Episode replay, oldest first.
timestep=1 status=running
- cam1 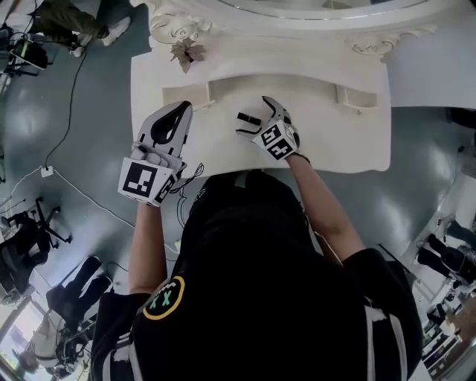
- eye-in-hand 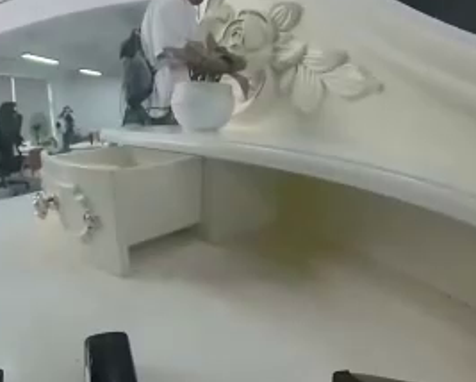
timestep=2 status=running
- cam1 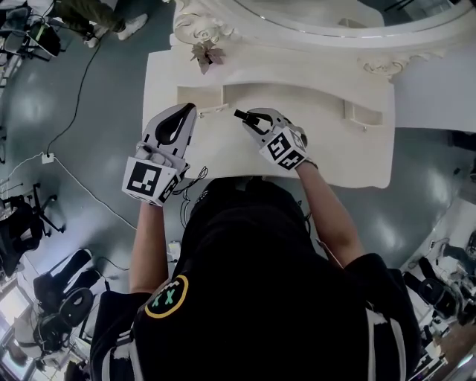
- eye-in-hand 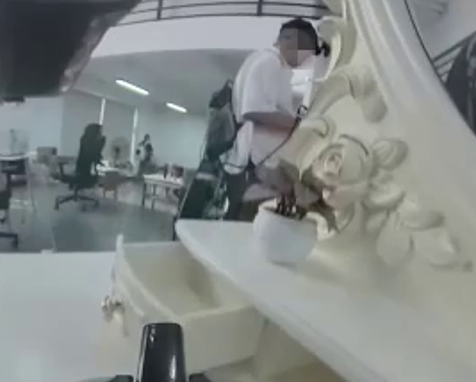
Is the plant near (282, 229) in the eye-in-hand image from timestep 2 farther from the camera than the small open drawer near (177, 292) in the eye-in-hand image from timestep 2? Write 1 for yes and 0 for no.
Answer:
0
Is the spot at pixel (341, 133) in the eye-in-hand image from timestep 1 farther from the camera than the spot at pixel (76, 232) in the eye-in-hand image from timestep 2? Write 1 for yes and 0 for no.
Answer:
0
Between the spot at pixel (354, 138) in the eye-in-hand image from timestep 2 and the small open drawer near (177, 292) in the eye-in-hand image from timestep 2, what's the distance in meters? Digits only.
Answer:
0.249
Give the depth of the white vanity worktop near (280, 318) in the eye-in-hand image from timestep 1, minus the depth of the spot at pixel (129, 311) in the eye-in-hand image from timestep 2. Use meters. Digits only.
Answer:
-0.042
